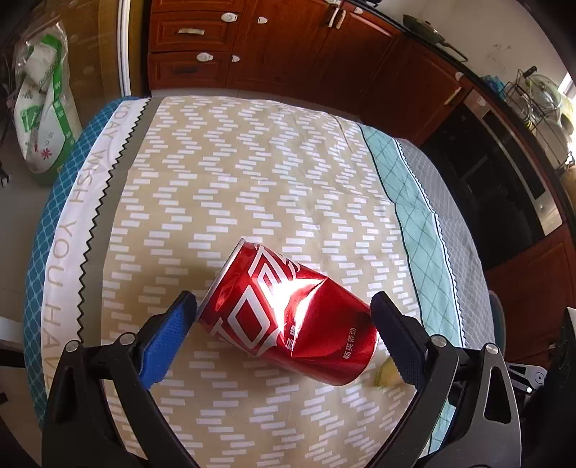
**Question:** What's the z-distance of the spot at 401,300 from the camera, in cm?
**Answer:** 18.6 cm

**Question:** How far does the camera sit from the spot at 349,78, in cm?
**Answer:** 96.0 cm

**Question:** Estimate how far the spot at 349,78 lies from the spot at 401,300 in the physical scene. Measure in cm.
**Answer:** 123.3 cm

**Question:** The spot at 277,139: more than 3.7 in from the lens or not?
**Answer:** yes

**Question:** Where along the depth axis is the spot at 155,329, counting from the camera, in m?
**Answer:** 0.070 m

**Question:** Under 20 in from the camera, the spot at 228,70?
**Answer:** no

